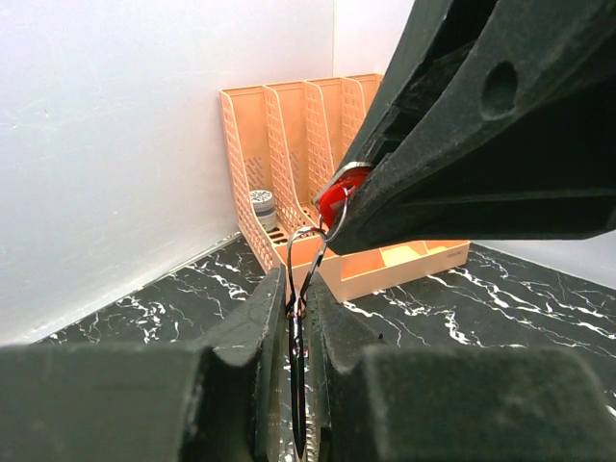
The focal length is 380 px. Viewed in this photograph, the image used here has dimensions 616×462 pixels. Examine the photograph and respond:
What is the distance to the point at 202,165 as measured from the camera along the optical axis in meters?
0.690

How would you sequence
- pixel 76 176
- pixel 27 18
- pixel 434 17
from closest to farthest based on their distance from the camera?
pixel 434 17 → pixel 27 18 → pixel 76 176

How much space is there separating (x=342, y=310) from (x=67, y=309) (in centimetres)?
60.6

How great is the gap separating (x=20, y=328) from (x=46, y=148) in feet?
0.852

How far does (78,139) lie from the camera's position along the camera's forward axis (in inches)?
20.80

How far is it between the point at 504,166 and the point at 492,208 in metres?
0.024

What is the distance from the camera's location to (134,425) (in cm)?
3.4

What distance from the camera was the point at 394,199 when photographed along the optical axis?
0.101 meters

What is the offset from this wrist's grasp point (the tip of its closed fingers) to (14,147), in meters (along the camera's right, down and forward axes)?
(-0.365, -0.129, 0.328)

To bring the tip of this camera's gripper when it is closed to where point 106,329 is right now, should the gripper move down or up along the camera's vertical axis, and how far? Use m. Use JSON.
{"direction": "down", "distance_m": 0.121}

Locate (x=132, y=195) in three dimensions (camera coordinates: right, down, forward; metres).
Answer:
(-0.273, -0.061, 0.608)

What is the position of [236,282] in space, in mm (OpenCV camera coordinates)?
(-108, 81, 631)

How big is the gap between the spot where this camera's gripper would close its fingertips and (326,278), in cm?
38.9

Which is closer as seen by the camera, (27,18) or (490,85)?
(490,85)

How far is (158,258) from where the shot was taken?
672mm

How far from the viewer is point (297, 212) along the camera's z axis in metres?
0.671

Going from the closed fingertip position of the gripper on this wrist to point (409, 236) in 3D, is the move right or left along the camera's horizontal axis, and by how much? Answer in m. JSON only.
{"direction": "right", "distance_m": 0.036}

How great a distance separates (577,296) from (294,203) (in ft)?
1.544

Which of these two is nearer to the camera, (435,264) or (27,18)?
(27,18)

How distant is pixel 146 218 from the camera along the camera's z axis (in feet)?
2.091

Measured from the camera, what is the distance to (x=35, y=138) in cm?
49.0

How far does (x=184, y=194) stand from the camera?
679 millimetres

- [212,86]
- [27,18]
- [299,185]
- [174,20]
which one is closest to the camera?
[27,18]

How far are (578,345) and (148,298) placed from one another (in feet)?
2.022

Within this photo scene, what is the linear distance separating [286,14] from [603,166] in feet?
2.462

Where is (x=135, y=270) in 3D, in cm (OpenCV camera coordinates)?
(-28.4, 6.4, 64.4)

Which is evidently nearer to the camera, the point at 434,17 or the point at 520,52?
the point at 520,52
